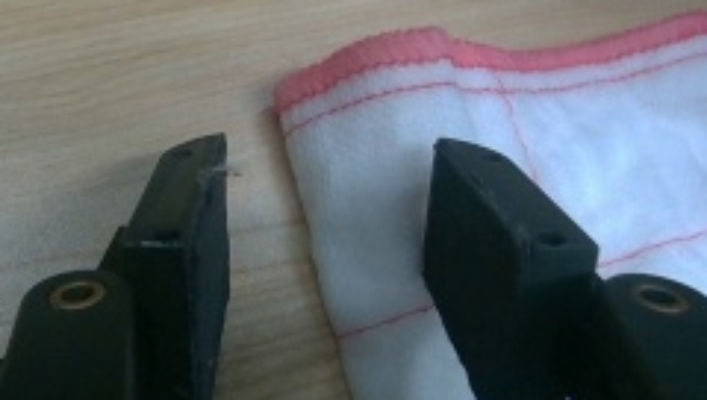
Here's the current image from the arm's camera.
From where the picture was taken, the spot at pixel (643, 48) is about 162 millimeters away.
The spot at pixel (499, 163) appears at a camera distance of 91 millimeters.
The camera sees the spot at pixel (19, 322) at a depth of 61 millimeters.
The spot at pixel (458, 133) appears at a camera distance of 112 millimeters.
